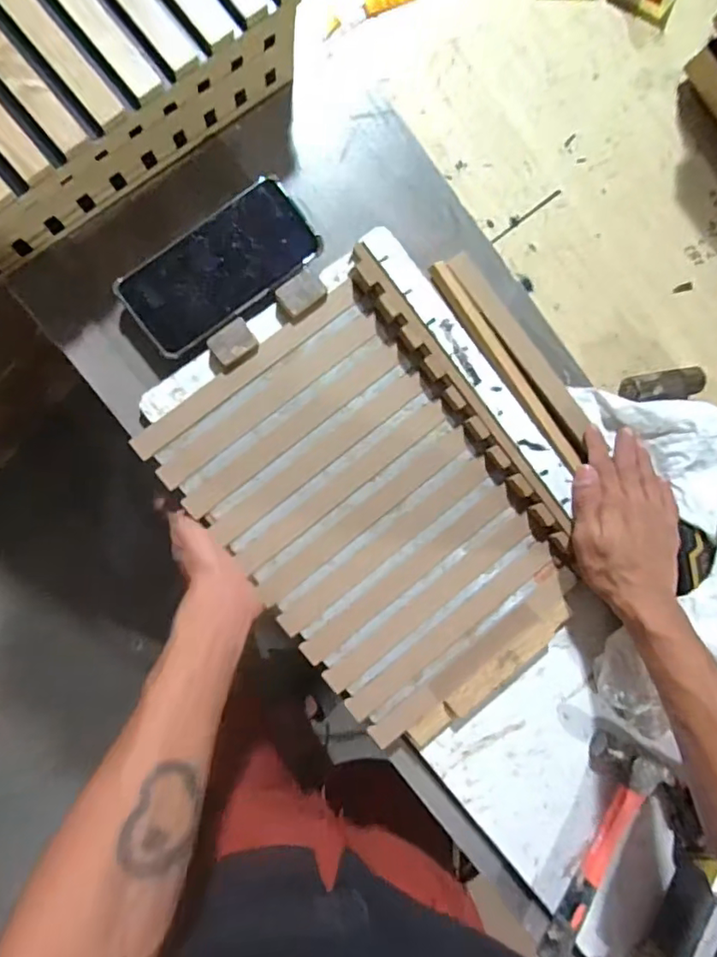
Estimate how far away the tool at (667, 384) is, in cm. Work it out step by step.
Opposite edges: (618, 392), (706, 380)
Real span parallel to the image plane ≈ 8.6 cm
Span in the image = √((706 − 618)² + (392 − 380)²) = 89 px
Focal length ≈ 550 px
Distance = focal length × real span / span in the image = 550 × 8.6 / 89 = 53.1 cm
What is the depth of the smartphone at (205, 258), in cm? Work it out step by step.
Opposite edges: (139, 328), (303, 213)
Real span parallel to the image plane ≈ 16.7 cm
Span in the image = √((303 − 139)² + (328 − 213)²) = 200 px
Distance = focal length × real span / span in the image = 550 × 16.7 / 200 = 45.9 cm
